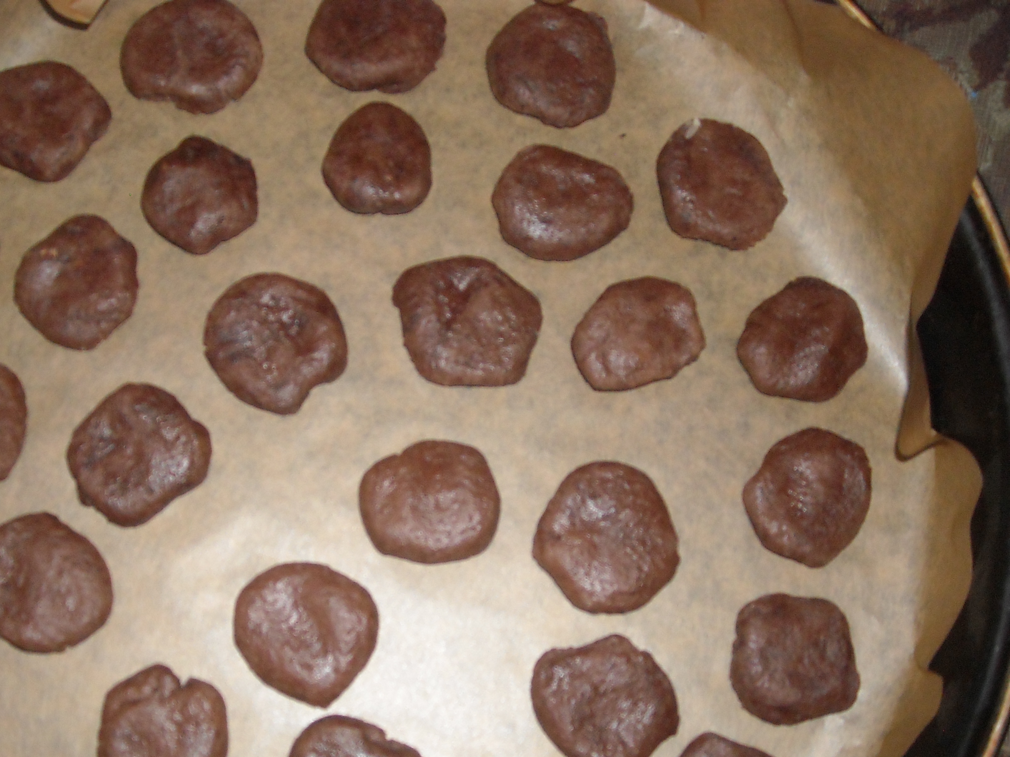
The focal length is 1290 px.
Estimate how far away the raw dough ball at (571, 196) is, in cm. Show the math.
Edges: (491, 203), (633, 203)
Physical size ≈ 4.1 cm
Size in pixels = 633 - 491 = 142 px
Distance from the camera = focal length · physical size / size in pixels = 1290 · 4.1 / 142 = 37.2 cm
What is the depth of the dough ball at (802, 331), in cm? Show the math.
Edges: (737, 345), (867, 345)
Physical size ≈ 3.7 cm
Size in pixels = 867 - 737 = 130 px
Distance from the camera = focal length · physical size / size in pixels = 1290 · 3.7 / 130 = 36.7 cm
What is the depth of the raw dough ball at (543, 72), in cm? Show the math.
Edges: (486, 65), (615, 65)
Physical size ≈ 3.8 cm
Size in pixels = 615 - 486 = 129 px
Distance from the camera = focal length · physical size / size in pixels = 1290 · 3.8 / 129 = 38.0 cm
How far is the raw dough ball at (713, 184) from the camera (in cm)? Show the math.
Edges: (658, 185), (782, 186)
Physical size ≈ 3.6 cm
Size in pixels = √((782 - 658)² + (186 - 185)²) = 124 px
Distance from the camera = focal length · physical size / size in pixels = 1290 · 3.6 / 124 = 37.5 cm
